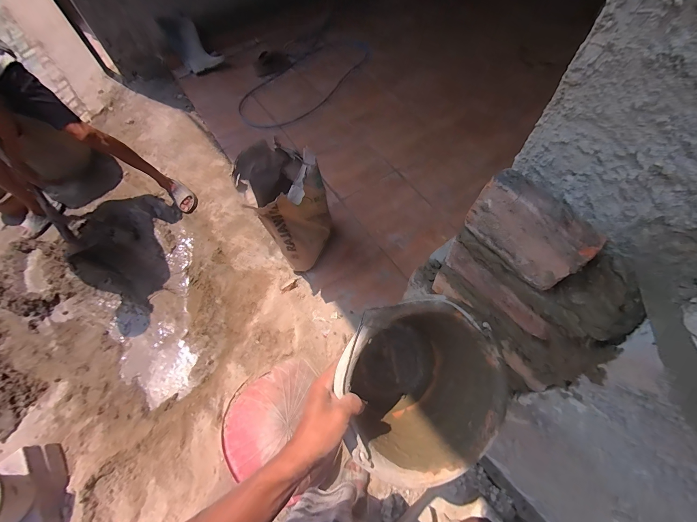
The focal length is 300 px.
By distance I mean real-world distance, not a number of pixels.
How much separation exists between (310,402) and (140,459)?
1.302m

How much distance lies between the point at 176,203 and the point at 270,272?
0.743 m

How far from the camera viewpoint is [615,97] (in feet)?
0.881

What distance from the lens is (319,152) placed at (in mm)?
1943

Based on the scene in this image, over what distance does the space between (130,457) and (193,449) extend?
0.285m

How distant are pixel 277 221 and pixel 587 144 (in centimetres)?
109.2

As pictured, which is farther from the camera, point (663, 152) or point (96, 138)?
point (96, 138)

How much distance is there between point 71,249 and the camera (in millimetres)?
1596

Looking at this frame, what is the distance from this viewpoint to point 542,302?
15.70 inches

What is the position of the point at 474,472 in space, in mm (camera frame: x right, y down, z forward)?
(439, 735, 1050)

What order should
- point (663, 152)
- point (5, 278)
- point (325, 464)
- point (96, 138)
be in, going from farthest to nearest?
point (5, 278), point (96, 138), point (325, 464), point (663, 152)

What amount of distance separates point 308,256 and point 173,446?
3.060 ft

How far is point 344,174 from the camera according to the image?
1790 millimetres

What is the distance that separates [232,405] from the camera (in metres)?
1.044

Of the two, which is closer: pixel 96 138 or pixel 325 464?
pixel 325 464

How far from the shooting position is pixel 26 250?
163.0 cm

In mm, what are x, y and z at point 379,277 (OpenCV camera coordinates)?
(156, 83, 1519)

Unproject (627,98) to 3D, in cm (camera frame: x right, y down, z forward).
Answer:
(24.2, -14.1, 26.2)

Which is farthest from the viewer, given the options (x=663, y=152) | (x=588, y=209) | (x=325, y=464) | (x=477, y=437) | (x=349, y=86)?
(x=349, y=86)

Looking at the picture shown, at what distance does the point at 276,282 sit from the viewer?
1.469 metres

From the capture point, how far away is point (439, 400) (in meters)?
0.522

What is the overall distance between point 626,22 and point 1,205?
2755 mm
